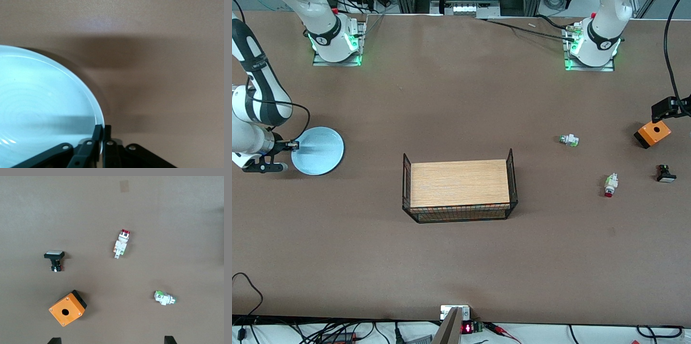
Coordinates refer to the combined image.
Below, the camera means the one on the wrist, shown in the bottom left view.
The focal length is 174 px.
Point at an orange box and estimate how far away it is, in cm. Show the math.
Location: (67, 308)
Endpoints: (56, 318), (81, 299)
Apparent size = √((81 - 56)² + (318 - 299)²) = 31 px
True size ≈ 9.5 cm
Depth = focal length × true size / apparent size = 174 × 9.5 / 31 = 53.3 cm
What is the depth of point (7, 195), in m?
0.493
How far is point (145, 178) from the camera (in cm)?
46.7
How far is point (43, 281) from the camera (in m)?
0.562
